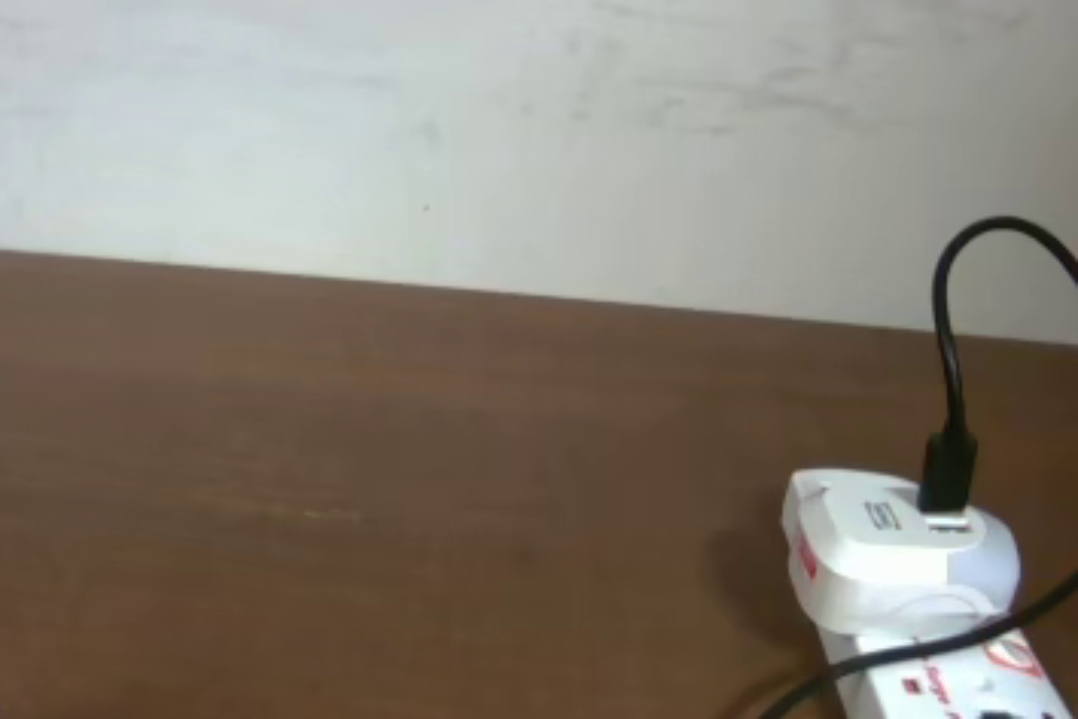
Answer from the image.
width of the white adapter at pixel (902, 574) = 0.073 m
